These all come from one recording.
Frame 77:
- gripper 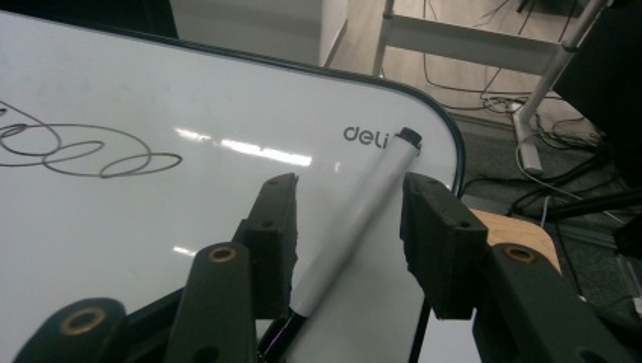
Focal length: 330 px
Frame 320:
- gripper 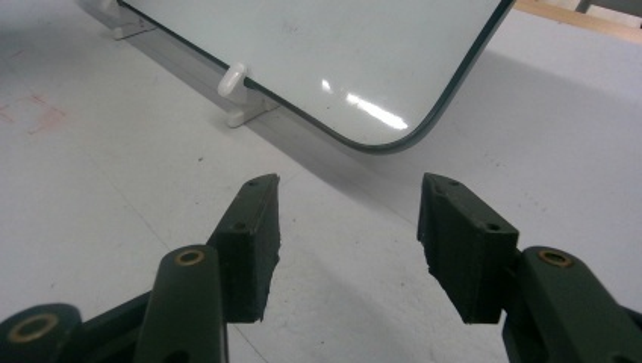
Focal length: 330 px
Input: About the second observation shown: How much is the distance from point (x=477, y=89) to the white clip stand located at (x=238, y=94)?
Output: About 17.2 cm
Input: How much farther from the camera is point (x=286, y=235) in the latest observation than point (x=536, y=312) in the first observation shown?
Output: 10.9 cm
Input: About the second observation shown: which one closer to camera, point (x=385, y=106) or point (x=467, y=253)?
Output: Point (x=467, y=253)
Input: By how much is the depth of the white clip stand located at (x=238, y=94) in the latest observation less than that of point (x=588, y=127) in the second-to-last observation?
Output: 149.3 cm
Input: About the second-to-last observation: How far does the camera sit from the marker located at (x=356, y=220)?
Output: About 12.6 cm
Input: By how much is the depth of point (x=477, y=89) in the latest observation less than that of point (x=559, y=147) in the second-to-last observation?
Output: 132.0 cm
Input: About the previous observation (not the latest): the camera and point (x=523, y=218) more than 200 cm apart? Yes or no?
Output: No
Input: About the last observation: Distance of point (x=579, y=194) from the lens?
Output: About 18.0 cm
